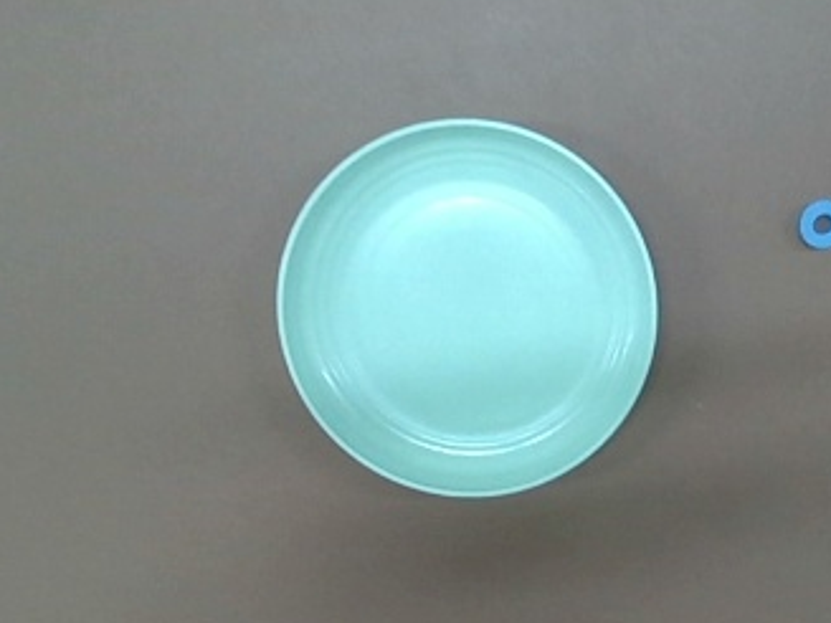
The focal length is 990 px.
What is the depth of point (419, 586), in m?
0.573
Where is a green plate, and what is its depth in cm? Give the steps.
Pixel: (467, 287)
Edges: (279, 307), (657, 307)
Span in the image = 657 − 279 = 378 px
True span ≈ 19.7 cm
Distance = focal length × true span ÷ span in the image = 990 × 19.7 ÷ 378 = 51.6 cm
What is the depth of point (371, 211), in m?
0.517
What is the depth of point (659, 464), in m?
0.552
